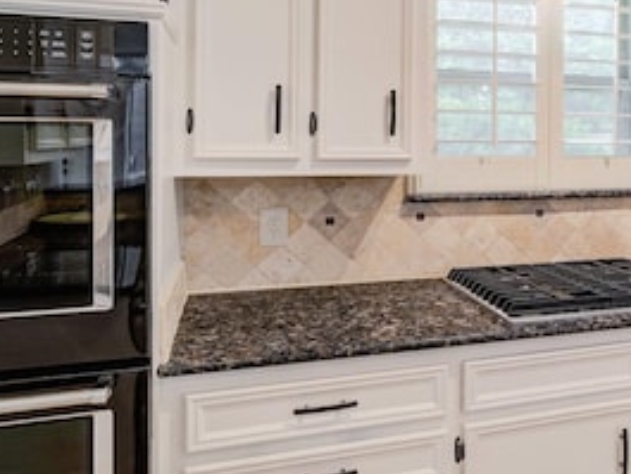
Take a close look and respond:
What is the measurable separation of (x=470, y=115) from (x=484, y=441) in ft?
3.85

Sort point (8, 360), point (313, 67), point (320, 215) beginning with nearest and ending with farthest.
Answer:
point (8, 360), point (313, 67), point (320, 215)

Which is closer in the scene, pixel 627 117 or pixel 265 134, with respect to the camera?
pixel 265 134

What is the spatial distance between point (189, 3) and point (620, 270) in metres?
1.67

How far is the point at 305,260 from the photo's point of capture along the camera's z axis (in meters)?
2.45

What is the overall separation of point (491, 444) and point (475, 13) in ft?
4.91

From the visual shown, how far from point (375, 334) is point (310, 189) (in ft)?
2.43

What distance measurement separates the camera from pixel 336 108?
2.06m

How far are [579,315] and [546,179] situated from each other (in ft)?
2.68

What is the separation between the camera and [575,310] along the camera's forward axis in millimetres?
1893

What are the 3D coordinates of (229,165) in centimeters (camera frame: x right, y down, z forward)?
(-22, -21, 205)

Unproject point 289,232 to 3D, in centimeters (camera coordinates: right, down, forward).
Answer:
(-7, -3, 243)

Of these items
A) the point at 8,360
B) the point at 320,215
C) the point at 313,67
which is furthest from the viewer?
the point at 320,215

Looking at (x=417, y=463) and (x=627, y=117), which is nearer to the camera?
(x=417, y=463)

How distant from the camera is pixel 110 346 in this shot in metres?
1.65

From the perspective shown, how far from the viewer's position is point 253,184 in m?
2.40

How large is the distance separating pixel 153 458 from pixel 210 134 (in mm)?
837

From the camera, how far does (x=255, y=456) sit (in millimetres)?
1791

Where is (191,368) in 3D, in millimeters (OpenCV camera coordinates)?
(-256, 284, 1714)

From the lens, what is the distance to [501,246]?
8.34ft

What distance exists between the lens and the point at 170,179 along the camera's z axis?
1999 millimetres

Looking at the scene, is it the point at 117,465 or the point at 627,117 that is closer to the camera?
the point at 117,465

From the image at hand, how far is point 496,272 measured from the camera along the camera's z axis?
95.6 inches
